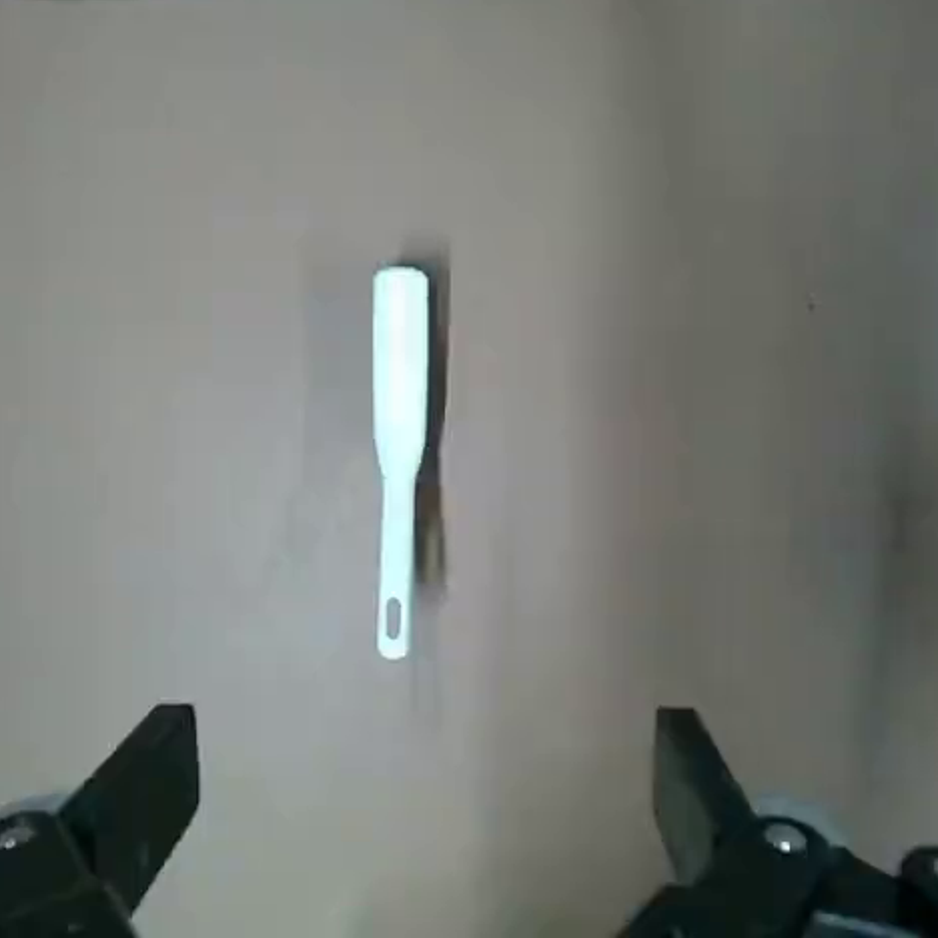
Along the approach axis only, how far from the fingertips to the brush handle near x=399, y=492? 41.1 cm.
Estimate the left/right move needed to align the gripper with the brush handle. 5.1 cm to the left.
